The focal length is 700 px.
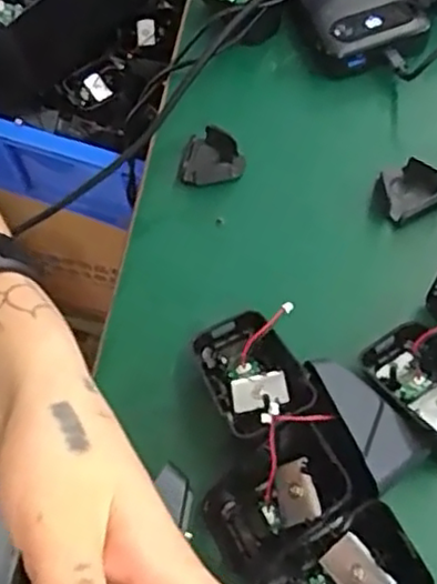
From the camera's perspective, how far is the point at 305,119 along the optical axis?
450 mm

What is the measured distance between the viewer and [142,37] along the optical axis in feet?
2.55

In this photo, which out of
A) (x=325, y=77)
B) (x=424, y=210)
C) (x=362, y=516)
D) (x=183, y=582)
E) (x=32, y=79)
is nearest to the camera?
(x=183, y=582)

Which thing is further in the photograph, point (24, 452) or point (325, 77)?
point (325, 77)

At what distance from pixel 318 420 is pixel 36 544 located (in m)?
0.15

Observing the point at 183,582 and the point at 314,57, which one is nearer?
the point at 183,582

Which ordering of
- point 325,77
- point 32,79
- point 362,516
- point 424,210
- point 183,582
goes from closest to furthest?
point 183,582 < point 362,516 < point 424,210 < point 325,77 < point 32,79

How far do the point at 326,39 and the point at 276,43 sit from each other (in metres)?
0.05

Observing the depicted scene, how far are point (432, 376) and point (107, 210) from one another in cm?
51.5

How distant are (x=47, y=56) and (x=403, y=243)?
435 millimetres

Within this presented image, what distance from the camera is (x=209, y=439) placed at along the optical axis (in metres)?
0.37

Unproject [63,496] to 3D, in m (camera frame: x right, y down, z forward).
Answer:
(-0.048, 0.064, 0.221)

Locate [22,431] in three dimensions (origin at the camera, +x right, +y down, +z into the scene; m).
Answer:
(-0.065, 0.046, 0.233)

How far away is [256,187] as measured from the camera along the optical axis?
43.6 cm

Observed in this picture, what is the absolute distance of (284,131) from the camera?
0.45m

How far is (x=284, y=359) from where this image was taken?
354 millimetres

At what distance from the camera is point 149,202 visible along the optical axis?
0.43m

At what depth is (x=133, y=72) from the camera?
29.81 inches

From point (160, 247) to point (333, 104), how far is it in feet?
0.49

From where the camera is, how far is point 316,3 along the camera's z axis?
46.2 cm

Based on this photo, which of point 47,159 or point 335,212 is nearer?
point 335,212

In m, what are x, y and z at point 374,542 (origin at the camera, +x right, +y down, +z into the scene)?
(0.067, 0.107, 0.312)

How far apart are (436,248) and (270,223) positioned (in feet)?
0.32
